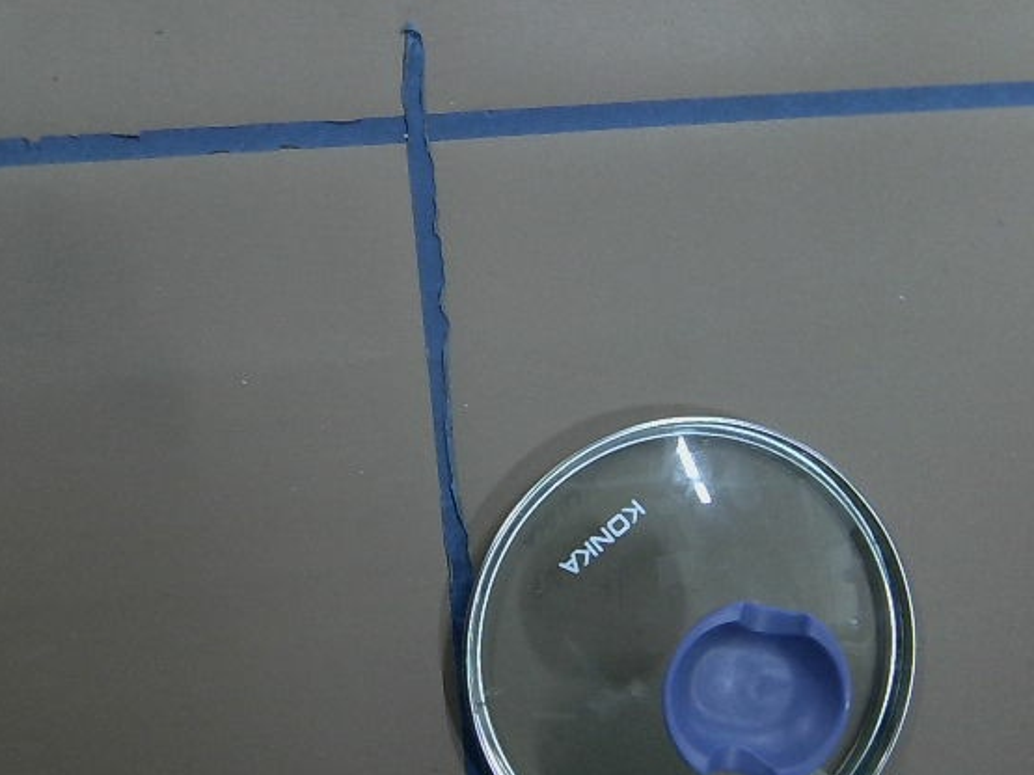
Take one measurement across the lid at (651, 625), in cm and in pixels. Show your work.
Physical size ≈ 16.7 cm
Edges: (470, 625), (911, 625)
Apparent size = 911 − 470 = 441 px
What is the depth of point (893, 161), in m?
0.338
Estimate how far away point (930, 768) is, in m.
0.338
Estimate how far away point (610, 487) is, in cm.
31.5
